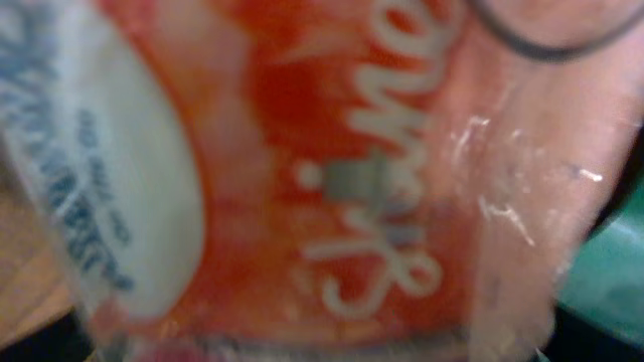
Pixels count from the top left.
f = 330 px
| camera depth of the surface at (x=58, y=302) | 113mm |
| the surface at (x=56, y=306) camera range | 114mm |
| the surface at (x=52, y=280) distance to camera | 109mm |
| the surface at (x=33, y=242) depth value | 102mm |
